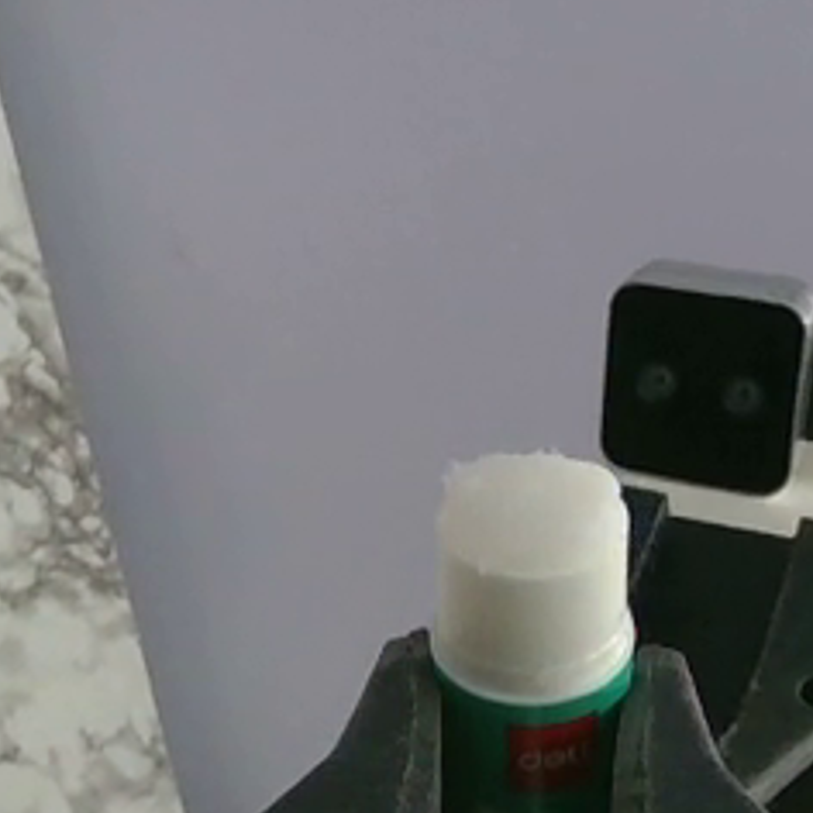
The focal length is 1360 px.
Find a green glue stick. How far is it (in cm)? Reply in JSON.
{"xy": [535, 663], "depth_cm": 11.8}
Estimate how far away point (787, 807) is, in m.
0.224
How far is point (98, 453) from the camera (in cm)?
85.9
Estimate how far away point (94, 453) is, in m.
0.857
